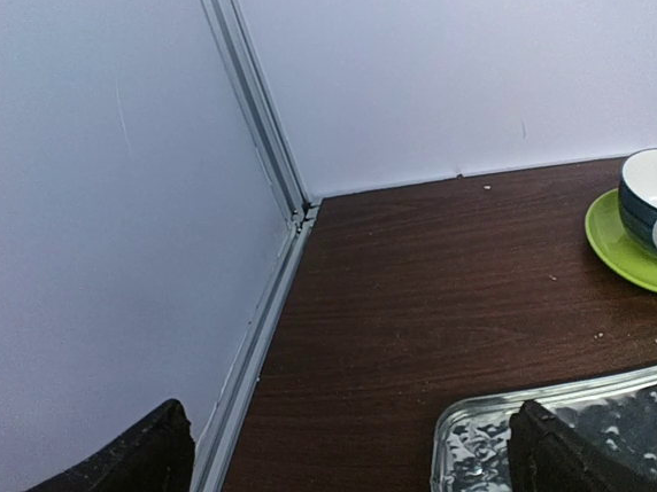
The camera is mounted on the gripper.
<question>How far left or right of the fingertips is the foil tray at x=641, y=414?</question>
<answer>17.3cm to the right</answer>
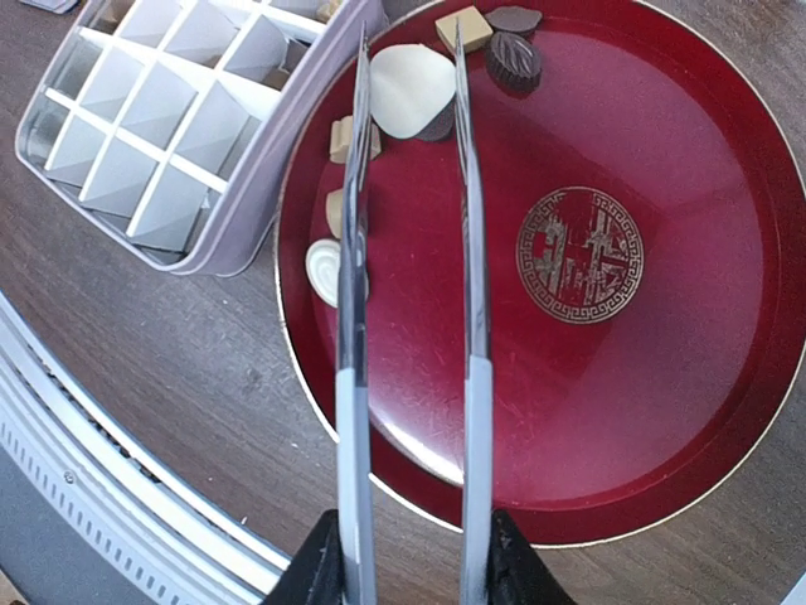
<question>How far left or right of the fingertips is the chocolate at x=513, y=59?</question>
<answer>5.1cm to the right</answer>
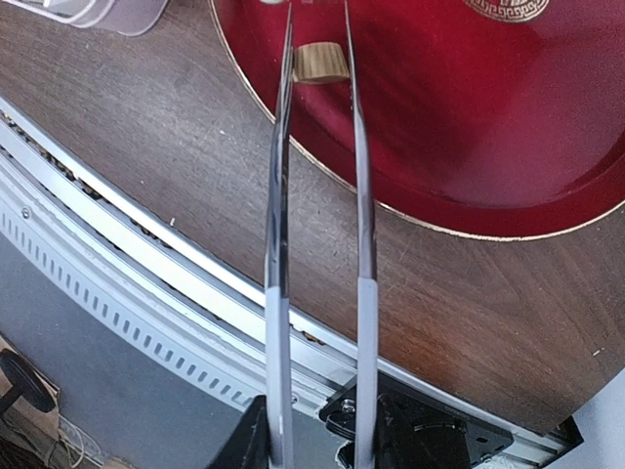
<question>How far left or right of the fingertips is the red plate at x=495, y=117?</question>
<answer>9.4cm to the right</answer>
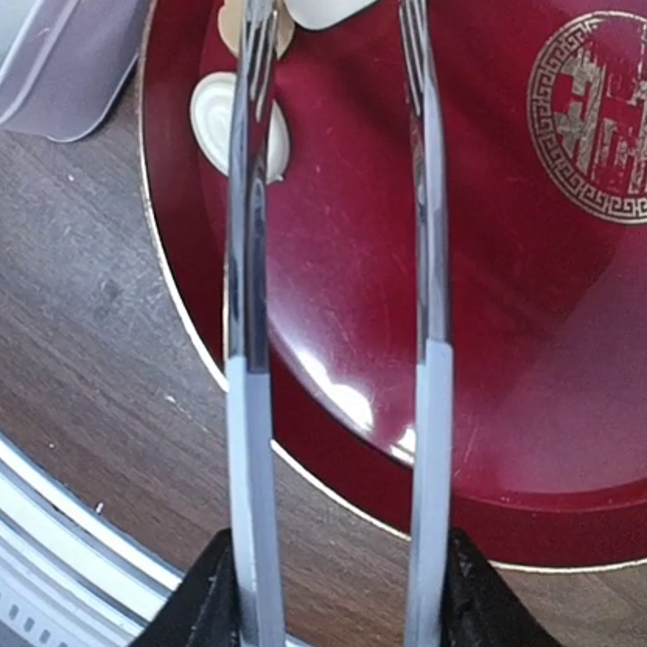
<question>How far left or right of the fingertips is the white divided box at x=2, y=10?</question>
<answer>11.1cm to the left</answer>
